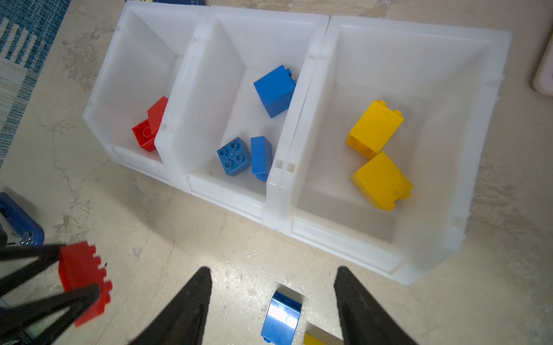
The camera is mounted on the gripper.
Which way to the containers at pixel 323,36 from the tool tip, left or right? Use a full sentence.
Relative to the gripper, the containers at pixel 323,36 is on the right.

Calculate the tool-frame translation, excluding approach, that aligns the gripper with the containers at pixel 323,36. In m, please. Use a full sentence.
The alignment correction needed for the containers at pixel 323,36 in the end effector's frame is 0.044m right and 0.107m up.

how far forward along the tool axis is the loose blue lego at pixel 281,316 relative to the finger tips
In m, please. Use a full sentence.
Only counting the approach direction, the loose blue lego at pixel 281,316 is forward of the fingertip plane by 0.054m.

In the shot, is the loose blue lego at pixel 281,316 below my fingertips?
Yes.

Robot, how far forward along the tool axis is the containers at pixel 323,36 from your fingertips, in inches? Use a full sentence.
Projected onto the approach axis, the distance from the fingertips to the containers at pixel 323,36 comes to 5.0in.

